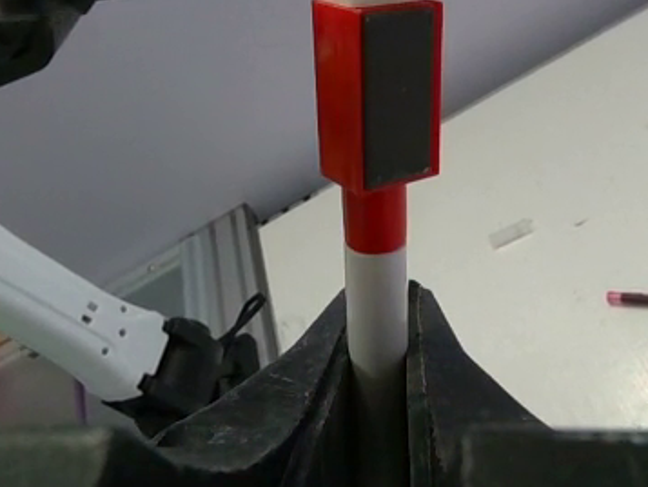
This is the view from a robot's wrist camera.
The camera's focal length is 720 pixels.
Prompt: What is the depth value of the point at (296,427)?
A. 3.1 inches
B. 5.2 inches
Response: A.

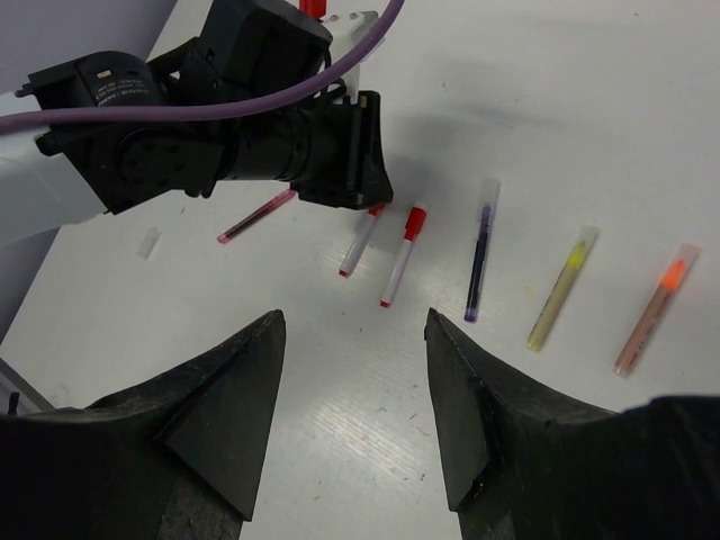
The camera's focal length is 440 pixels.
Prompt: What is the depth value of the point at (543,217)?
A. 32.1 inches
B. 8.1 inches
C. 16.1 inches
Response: C.

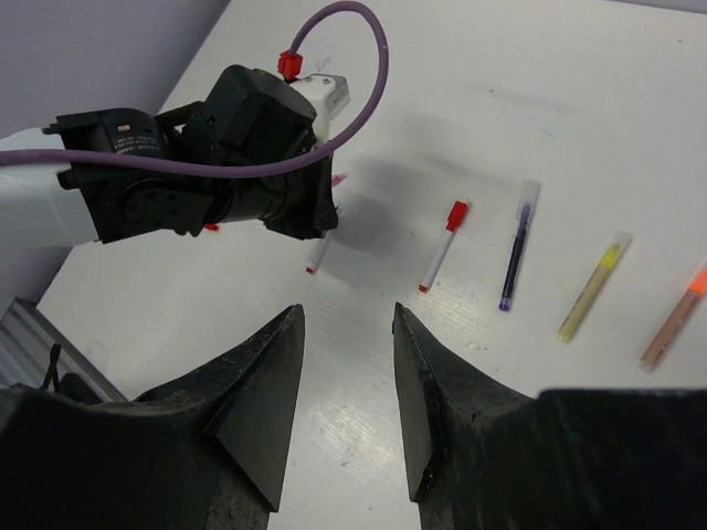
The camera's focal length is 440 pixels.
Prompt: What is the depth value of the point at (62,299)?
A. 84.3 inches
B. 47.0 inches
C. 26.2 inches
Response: C.

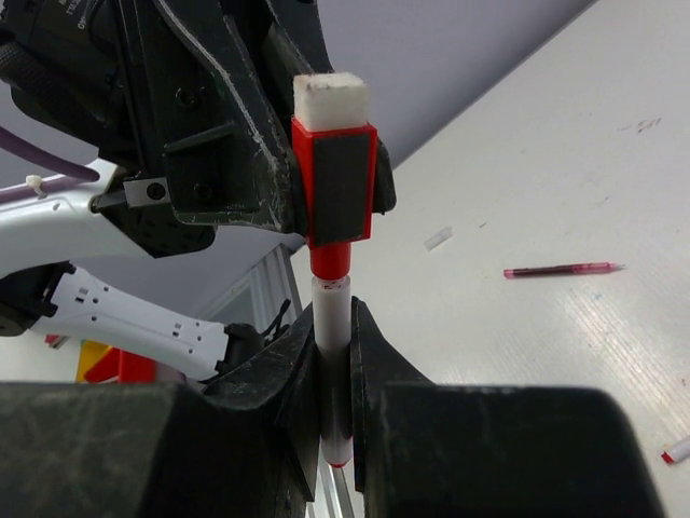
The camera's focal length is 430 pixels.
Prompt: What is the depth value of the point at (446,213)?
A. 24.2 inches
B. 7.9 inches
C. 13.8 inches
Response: A.

